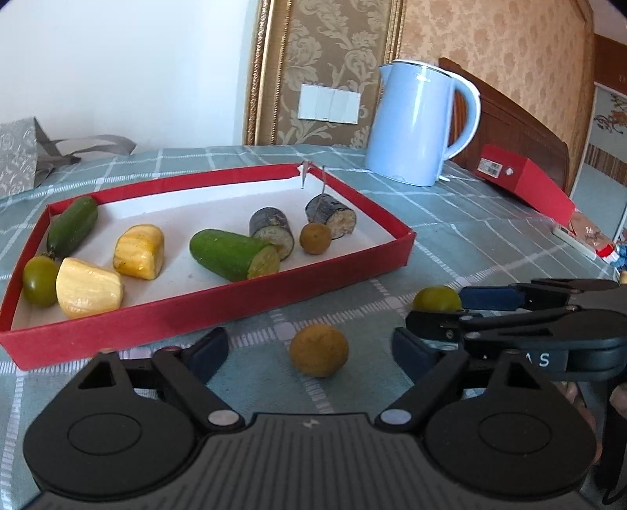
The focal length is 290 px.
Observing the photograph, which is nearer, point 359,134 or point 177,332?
point 177,332

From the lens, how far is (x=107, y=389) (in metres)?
0.060

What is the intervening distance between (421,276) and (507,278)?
4.81 inches

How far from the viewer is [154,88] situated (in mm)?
539

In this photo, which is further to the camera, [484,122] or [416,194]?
[484,122]

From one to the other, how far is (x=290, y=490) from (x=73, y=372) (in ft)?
0.508

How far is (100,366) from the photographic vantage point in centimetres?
7.4

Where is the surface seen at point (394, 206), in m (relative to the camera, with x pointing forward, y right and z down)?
(0.391, 0.116, -0.076)

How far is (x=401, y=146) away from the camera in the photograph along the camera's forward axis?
0.483 meters

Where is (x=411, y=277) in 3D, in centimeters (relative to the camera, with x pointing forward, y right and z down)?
(25.2, 9.1, 1.4)

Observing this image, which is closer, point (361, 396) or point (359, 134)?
point (361, 396)

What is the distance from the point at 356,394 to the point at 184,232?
0.201 metres

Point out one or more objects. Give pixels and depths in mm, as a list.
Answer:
- brown round fruit (318, 350): 143 mm

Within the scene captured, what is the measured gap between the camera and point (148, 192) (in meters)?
0.271

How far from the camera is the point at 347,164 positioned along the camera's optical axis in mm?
535

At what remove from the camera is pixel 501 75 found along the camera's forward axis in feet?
2.994

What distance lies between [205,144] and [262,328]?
651 mm

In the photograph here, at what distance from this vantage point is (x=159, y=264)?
0.199m
